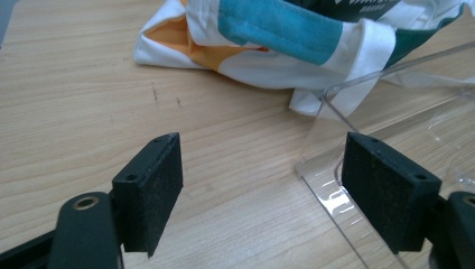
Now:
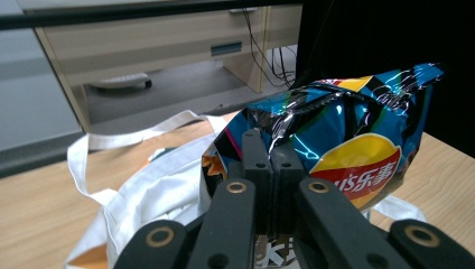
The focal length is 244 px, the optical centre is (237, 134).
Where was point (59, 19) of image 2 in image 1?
out of view
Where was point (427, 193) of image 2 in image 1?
out of view
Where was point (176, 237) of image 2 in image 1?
on the gripper
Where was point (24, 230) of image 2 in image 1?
[88, 29]
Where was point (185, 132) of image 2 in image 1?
out of view
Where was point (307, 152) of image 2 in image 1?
out of view
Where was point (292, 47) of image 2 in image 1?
out of view
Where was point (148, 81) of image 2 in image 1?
out of view
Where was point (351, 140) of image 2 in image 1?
out of view
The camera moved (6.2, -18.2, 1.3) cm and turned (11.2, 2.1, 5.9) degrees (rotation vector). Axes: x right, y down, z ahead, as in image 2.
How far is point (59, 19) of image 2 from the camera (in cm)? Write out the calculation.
Match in image 1: out of view, so can't triangulate
Depth ~ 78.5 cm
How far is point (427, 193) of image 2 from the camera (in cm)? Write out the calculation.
Match in image 1: out of view, so can't triangulate
Depth ~ 38.5 cm
